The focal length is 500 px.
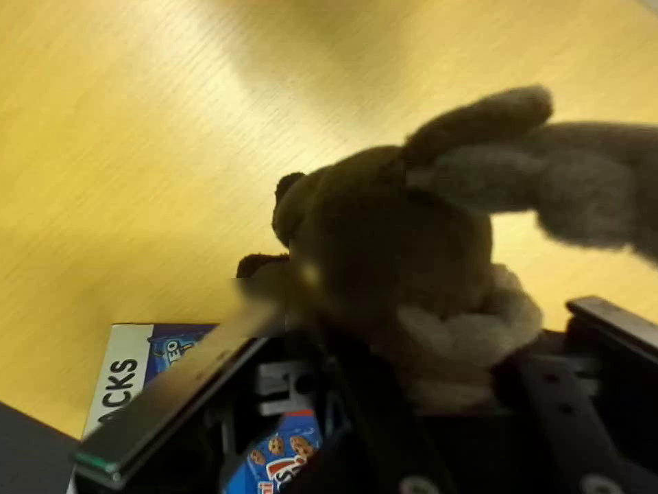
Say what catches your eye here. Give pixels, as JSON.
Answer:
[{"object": "plush moose", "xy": [391, 240]}]

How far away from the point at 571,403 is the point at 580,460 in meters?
0.01

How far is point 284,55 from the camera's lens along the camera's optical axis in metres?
0.37

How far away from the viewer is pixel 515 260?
518mm

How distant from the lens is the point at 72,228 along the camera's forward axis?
422 mm

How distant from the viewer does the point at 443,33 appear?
385 mm

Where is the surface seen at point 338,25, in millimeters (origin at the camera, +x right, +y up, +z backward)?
(7, 162, -369)

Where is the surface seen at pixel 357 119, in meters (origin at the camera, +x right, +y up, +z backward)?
(0.023, 0.103, -0.408)

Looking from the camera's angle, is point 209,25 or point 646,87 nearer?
point 209,25

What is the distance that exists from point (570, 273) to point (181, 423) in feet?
1.75

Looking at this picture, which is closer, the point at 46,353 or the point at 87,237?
the point at 87,237

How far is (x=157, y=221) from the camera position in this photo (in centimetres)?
43.0

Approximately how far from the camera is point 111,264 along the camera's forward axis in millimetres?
446

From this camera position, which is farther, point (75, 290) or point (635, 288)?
point (635, 288)

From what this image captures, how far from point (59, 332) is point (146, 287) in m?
0.10

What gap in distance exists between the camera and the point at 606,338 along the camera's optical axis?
0.12m

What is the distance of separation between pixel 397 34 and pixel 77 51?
0.23m

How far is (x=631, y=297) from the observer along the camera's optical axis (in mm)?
577
